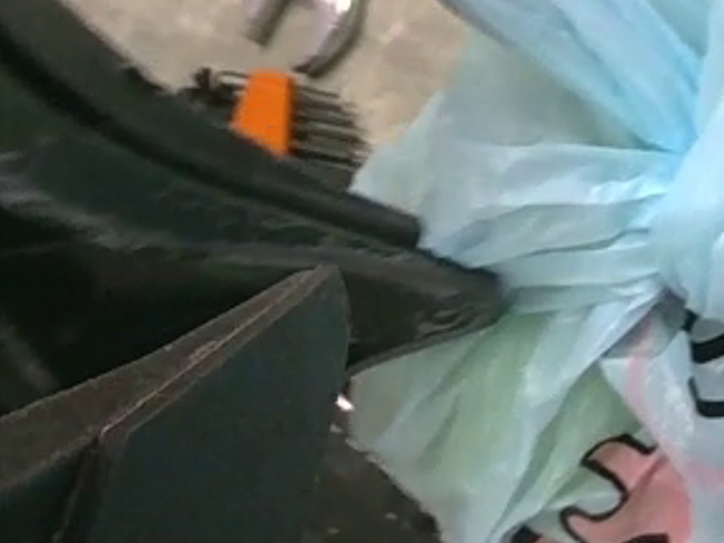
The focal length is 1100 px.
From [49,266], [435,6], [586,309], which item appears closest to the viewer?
[49,266]

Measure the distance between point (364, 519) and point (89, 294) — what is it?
0.600 feet

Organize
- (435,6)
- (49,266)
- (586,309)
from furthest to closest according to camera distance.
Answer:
(435,6)
(586,309)
(49,266)

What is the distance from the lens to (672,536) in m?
0.21

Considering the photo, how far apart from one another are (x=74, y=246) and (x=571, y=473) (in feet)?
0.34

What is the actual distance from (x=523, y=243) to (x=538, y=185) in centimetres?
1.2

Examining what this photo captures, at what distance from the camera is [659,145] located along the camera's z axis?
196 mm

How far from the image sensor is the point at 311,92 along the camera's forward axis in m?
0.37

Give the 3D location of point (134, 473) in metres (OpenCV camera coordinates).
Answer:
(-0.017, 0.016, 0.098)

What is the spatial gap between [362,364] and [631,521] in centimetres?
6.3

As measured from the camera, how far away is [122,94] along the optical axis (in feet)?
0.64

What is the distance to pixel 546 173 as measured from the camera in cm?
20.4

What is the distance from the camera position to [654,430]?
7.93 inches

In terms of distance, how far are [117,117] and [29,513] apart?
11.8 cm

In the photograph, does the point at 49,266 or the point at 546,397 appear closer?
the point at 49,266

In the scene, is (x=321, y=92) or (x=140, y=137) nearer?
(x=140, y=137)

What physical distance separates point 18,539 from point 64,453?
1.2 cm

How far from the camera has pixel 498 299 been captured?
0.22 meters

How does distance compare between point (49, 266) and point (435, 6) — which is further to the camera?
point (435, 6)

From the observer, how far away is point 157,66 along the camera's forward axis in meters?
0.42

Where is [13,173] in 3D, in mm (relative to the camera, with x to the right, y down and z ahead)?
(-47, -14, 168)

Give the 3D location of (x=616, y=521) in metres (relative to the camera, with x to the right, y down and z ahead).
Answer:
(0.051, 0.050, 0.220)

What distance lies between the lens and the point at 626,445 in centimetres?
21.7
